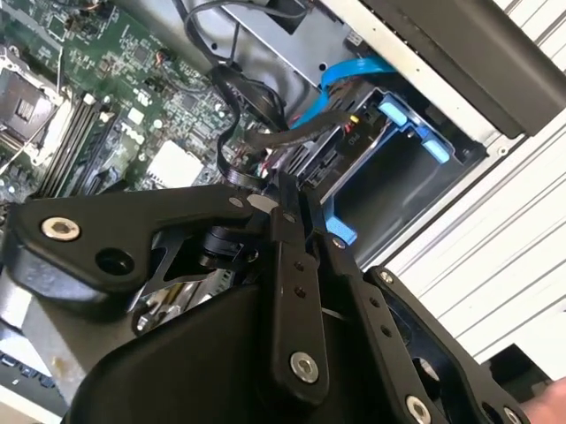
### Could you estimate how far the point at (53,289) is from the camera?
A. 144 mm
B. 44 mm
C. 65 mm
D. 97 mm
C

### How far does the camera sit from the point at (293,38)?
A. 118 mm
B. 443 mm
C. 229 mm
C

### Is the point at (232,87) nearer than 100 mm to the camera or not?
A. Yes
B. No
B

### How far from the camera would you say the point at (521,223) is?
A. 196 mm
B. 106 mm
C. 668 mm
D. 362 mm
D

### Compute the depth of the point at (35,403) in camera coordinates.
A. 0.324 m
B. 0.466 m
A

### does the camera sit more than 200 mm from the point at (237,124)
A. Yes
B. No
A

